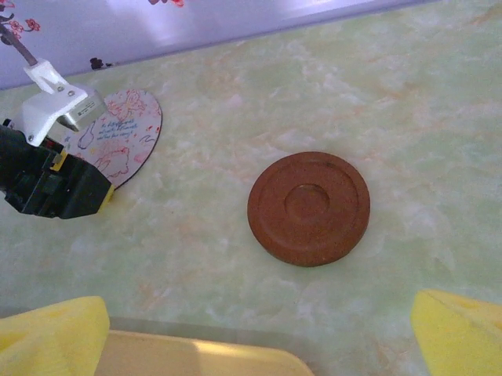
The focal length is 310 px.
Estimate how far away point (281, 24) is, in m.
0.44
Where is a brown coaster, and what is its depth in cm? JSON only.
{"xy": [309, 200], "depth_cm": 27.7}
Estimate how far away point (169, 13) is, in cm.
44.5
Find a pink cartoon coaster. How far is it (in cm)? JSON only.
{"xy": [119, 141], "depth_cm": 40.3}
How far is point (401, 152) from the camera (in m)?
0.28
